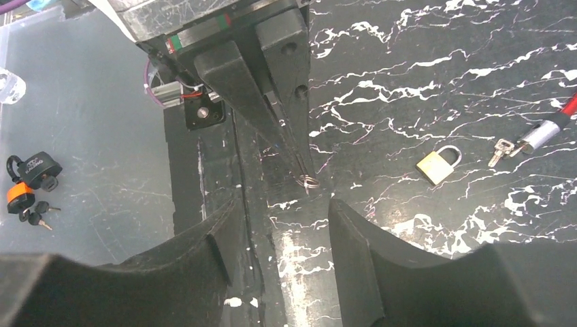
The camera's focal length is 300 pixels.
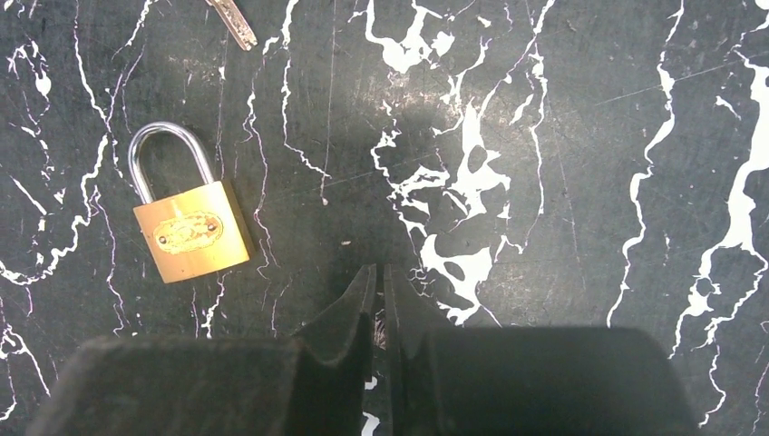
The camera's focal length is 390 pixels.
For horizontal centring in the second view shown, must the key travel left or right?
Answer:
right
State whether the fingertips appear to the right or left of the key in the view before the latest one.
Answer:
left
